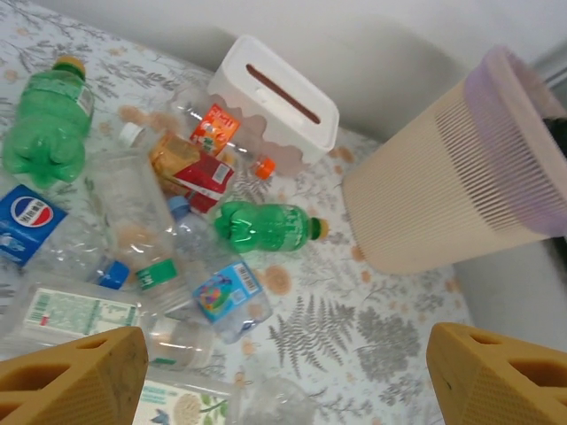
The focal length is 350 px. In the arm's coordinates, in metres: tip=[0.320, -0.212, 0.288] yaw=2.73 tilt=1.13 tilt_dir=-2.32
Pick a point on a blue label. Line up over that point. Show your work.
Blue label: pixel (28, 217)
Where the gripper would land: (93, 408)
Offset right in the image: about -0.090 m
Offset up in the image: about 0.122 m
Image right, in the arm's axes = (cos(yaw), sin(yaw)) = (cos(2.73), sin(2.73)) = (-0.916, 0.400)
Image up, in the arm's axes = (-sin(yaw), cos(yaw)) = (-0.400, -0.916)
Move = offset right * image right + offset up * image up = -0.090 * (-0.916, 0.400) + 0.122 * (-0.400, -0.916) = (0.034, -0.148) m
Target = tip + move = (0.320, -0.212) + (0.034, -0.148) = (0.354, -0.360) m
Distance to move = sqrt(0.034^2 + (-0.148)^2) = 0.152 m
Lined up to begin with (within 0.02 m)? 0.152 >= 0.02, so no
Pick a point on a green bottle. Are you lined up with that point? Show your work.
Green bottle: pixel (268, 226)
Where the gripper would land: (93, 408)
Offset right in the image: about 0.131 m
Offset up in the image: about 0.190 m
Image right, in the arm's axes = (cos(yaw), sin(yaw)) = (cos(2.73), sin(2.73)) = (-0.916, 0.400)
Image up, in the arm's axes = (-sin(yaw), cos(yaw)) = (-0.400, -0.916)
Move = offset right * image right + offset up * image up = 0.131 * (-0.916, 0.400) + 0.190 * (-0.400, -0.916) = (-0.196, -0.122) m
Target = tip + move = (0.320, -0.212) + (-0.196, -0.122) = (0.124, -0.334) m
Distance to move = sqrt((-0.196)^2 + (-0.122)^2) = 0.231 m
Lined up (within 0.02 m)? 0.231 >= 0.02, so no
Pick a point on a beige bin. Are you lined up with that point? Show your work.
Beige bin: pixel (467, 183)
Where the gripper would land: (93, 408)
Offset right in the image: about 0.329 m
Offset up in the image: about 0.243 m
Image right, in the arm's axes = (cos(yaw), sin(yaw)) = (cos(2.73), sin(2.73)) = (-0.916, 0.400)
Image up, in the arm's axes = (-sin(yaw), cos(yaw)) = (-0.400, -0.916)
Move = offset right * image right + offset up * image up = 0.329 * (-0.916, 0.400) + 0.243 * (-0.400, -0.916) = (-0.399, -0.091) m
Target = tip + move = (0.320, -0.212) + (-0.399, -0.091) = (-0.079, -0.303) m
Distance to move = sqrt((-0.399)^2 + (-0.091)^2) = 0.409 m
Lined up (within 0.02 m)? 0.409 >= 0.02, so no
